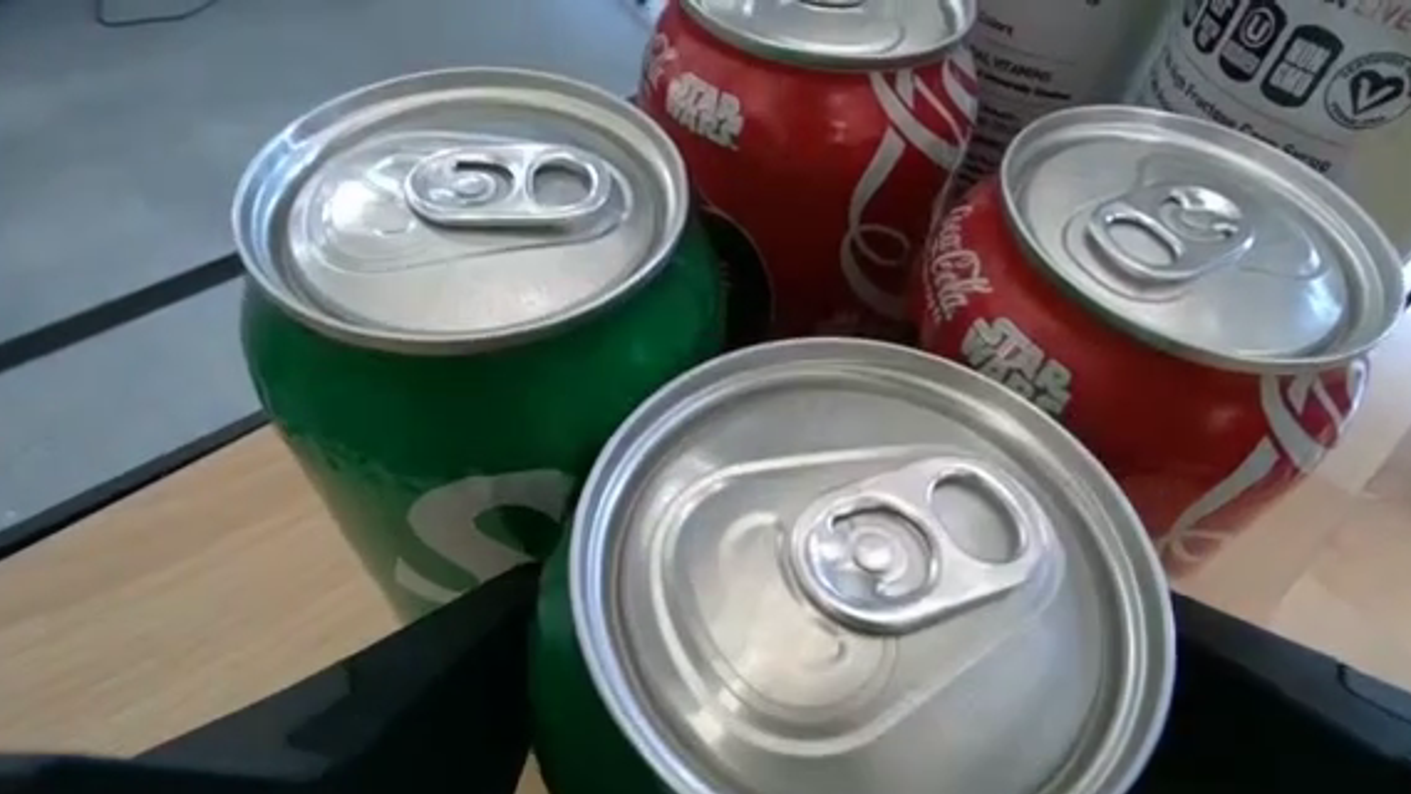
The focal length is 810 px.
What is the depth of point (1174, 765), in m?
0.081
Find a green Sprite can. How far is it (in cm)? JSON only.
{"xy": [484, 294], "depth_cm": 9.0}
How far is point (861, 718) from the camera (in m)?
0.068
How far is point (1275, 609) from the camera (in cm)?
26.8
